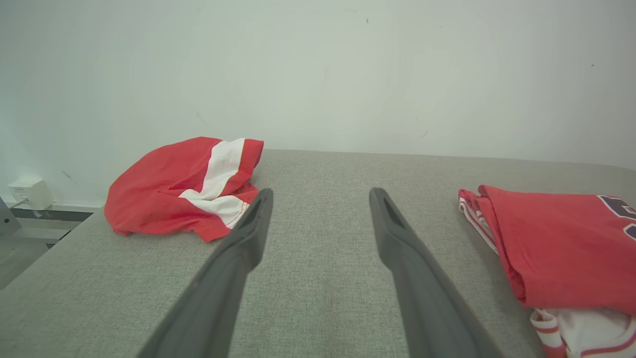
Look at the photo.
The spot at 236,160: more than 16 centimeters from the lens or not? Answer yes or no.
yes
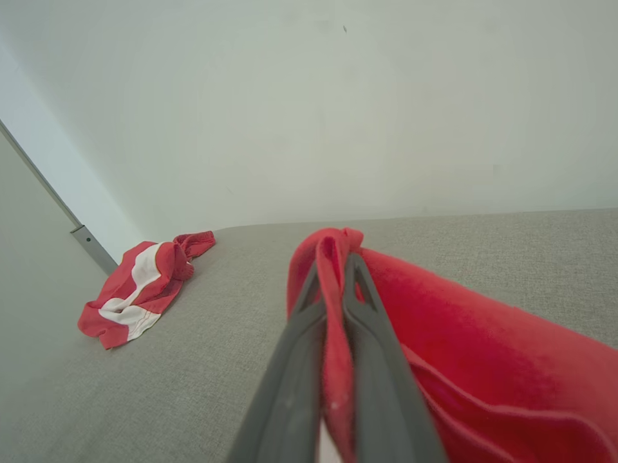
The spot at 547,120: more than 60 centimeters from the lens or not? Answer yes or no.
no
